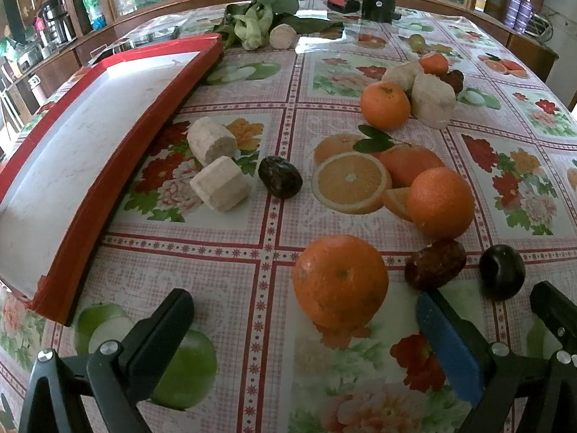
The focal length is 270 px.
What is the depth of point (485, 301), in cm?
10.9
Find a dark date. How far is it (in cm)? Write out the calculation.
Location: (280, 183)
Opposite edges: (262, 160), (296, 194)
Size in the image = sqrt((296 - 262)**2 + (194 - 160)**2) = 48 px
True size ~ 2.6 cm
Distance from the camera = focal length * true size / size in the image = 270 * 2.6 / 48 = 14.6 cm
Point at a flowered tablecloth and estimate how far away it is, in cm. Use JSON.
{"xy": [265, 349], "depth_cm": 10.1}
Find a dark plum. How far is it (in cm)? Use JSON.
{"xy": [502, 272], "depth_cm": 9.9}
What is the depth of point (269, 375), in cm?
9.4
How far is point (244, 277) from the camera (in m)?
0.12
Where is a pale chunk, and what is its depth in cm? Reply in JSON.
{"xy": [433, 101], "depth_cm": 16.9}
